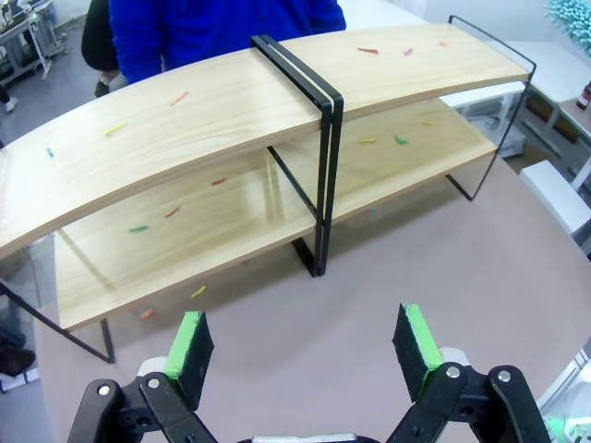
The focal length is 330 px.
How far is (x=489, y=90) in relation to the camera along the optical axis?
1016mm

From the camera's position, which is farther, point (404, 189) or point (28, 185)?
point (404, 189)

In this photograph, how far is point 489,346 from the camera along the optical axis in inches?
20.03

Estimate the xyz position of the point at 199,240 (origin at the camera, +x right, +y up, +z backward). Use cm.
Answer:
(-13.2, -1.9, -45.2)

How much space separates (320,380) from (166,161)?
1.306ft

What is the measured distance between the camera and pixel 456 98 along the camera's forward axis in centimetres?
96.6

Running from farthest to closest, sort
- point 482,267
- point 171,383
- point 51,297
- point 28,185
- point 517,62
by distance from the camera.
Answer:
point 51,297, point 482,267, point 517,62, point 28,185, point 171,383

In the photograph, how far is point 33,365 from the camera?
122.3cm

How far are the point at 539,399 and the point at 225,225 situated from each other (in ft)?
2.09

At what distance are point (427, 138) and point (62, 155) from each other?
577 millimetres

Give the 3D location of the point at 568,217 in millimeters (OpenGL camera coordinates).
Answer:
(1236, 41, -1159)

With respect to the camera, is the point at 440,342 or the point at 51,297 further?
the point at 51,297

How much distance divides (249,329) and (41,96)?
3.32 m

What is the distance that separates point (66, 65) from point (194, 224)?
3.63 meters

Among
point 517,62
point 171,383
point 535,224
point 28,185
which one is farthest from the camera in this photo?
point 535,224

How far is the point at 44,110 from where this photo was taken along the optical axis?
2.22 m

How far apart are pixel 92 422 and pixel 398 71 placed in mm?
440

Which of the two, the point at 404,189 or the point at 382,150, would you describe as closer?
the point at 404,189

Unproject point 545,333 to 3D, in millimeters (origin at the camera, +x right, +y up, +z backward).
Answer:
(498, -214, -511)

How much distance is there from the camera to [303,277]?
59.7 centimetres

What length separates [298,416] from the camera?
1.506 feet

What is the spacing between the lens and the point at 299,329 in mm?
541

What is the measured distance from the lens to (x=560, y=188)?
49.37 inches
